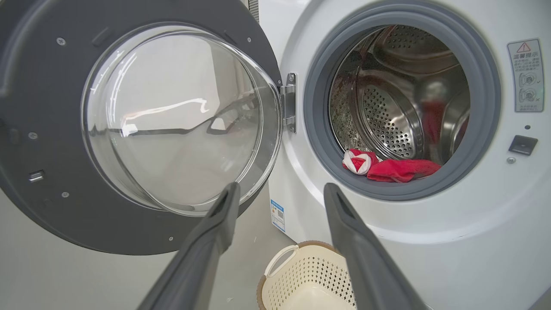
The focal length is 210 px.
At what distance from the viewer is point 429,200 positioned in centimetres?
36.1

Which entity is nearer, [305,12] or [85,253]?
[305,12]

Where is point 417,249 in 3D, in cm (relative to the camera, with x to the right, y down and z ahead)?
(26.5, 14.2, 38.7)

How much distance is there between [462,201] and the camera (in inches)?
12.74

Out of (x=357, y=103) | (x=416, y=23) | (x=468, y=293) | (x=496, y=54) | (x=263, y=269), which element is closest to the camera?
(x=496, y=54)

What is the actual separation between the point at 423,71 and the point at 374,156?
1.025ft

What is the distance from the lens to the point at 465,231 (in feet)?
1.059

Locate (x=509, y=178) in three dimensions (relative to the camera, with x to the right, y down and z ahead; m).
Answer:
(0.316, 0.006, 0.269)

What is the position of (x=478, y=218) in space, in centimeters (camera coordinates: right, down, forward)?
(30.9, 6.8, 30.9)

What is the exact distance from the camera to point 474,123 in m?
0.278

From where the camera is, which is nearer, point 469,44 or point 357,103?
point 469,44

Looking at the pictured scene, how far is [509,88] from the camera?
0.796 ft

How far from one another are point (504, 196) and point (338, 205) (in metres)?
0.350

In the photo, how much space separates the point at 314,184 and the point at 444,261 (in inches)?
12.08

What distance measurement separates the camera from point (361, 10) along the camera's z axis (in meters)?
0.344

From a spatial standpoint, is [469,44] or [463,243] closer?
[469,44]

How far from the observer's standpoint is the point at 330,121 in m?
0.558

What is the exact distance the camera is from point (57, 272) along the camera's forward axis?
2.100 feet

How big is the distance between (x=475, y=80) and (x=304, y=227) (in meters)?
0.507

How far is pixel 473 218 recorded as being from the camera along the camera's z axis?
31.5 centimetres

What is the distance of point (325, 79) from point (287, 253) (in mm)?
426

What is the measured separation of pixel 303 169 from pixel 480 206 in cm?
36.2

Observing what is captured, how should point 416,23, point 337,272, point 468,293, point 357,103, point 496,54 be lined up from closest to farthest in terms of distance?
point 496,54 → point 416,23 → point 468,293 → point 337,272 → point 357,103
